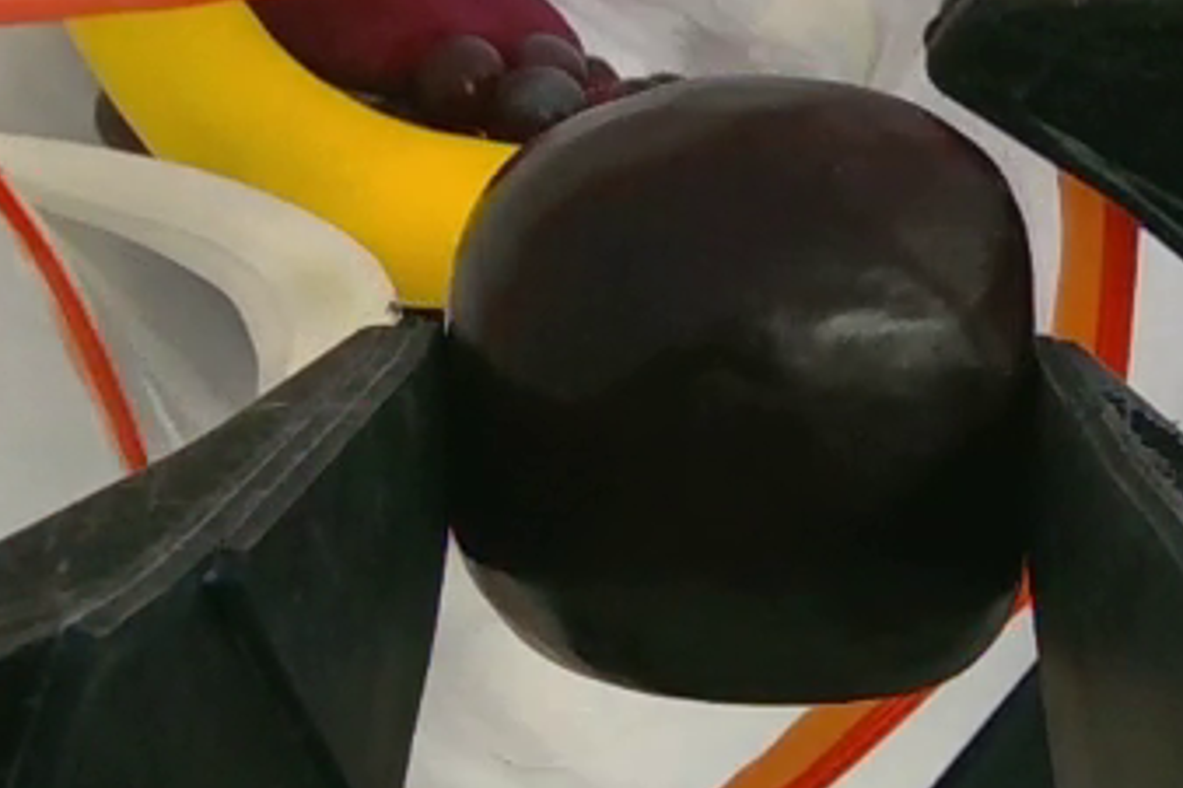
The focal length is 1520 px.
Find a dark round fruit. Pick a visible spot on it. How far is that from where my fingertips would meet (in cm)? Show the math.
Where the fingertips would meet: pixel (735, 362), depth ≈ 14.9 cm
Dark round fruit: pixel (750, 264), depth ≈ 12.8 cm
Forward = object depth - fingertip depth = 12.8 - 14.9 = -2.1 cm
Right of the fingertips ≈ 0.2 cm
Down from the fingertips ≈ -1.1 cm
Straight-line distance = √(forward² + right² + down²) = √((-2.1)² + 0.2² + (-1.1)²) = 2.4 cm
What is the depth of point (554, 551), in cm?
13.1
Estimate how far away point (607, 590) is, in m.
0.13
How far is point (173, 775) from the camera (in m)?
0.08
